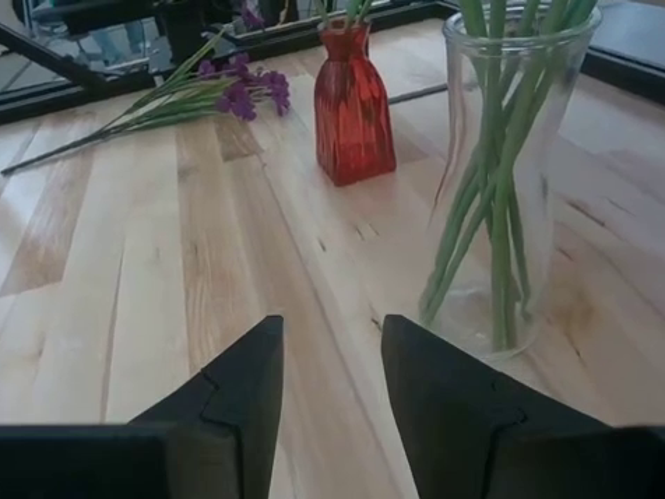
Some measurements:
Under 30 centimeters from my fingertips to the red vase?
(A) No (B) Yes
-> B
